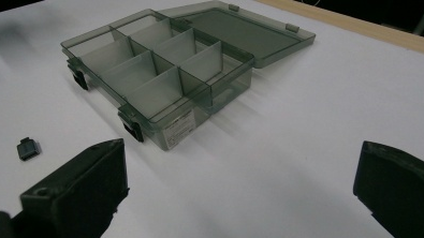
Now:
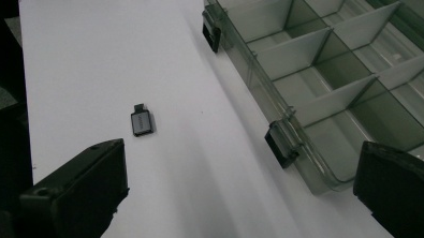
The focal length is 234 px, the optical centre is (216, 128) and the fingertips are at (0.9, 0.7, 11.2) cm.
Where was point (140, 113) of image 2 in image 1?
[25, 142]
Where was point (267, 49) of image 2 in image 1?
[108, 71]
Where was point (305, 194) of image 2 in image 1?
[160, 153]
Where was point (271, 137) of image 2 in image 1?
[125, 125]
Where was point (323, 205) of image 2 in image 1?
[174, 155]
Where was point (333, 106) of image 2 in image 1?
[166, 93]
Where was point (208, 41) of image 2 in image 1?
[79, 84]
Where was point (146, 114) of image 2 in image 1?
[30, 142]
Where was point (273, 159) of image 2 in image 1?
[134, 141]
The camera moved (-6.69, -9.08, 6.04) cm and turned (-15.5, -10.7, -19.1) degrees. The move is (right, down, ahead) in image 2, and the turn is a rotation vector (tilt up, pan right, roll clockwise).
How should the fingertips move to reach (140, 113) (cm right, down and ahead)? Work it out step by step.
In image 1: (25, 142)
Lens distortion: small
Without the rotation = (25, 142) rotated by (15.5, 10.7, 19.1) degrees = (96, 28)
Disparity in y = 28 - 113 = -85 px
Pixels from centre = 28 - 128 = -100 px
Depth = (focal length × move down - pixels from centre × move ahead) / disparity = (234 × (-9.08) - (-100) × 6.04) / (-85) = (-2124.72 - (-604)) / (-85) = -1520.72 / (-85) = 17.9 cm
Right of the camera = (x - centre x) × depth / focal length = (140 - 216) × 17.9 / 234 = -5.8 cm
Down from the camera = (y - centre y) × depth / focal length = (113 - 128) × 17.9 / 234 = -1.1 cm
Offset = (right, down, depth) - fingertips = (-5.8, -1.1, 17.9) - (0.9, 0.7, 11.2) = (-6.7, -1.8, 6.7) cm
Is that point where the fingertips would close? no
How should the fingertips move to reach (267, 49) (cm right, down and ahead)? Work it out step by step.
In image 1: (108, 71)
Lens distortion: small
Without the rotation = (108, 71) rotated by (15.5, 10.7, 19.1) degrees = (183, -24)
Disparity in x = 183 - 267 = -84 px
Pixels from centre = 183 - 216 = -33 px
Depth = (focal length × move right - pixels from centre × move ahead) / disparity = (234 × (-6.69) - (-33) × 6.04) / (-84) = (-1565.46 - (-199.32)) / (-84) = -1366.14 / (-84) = 16.3 cm
Right of the camera = (x - centre x) × depth / focal length = (267 - 216) × 16.3 / 234 = 3.6 cm
Down from the camera = (y - centre y) × depth / focal length = (49 - 128) × 16.3 / 234 = -5.5 cm
Offset = (right, down, depth) - fingertips = (3.6, -5.5, 16.3) - (0.9, 0.7, 11.2) = (2.7, -6.2, 5.1) cm
Is that point where the fingertips would close? no
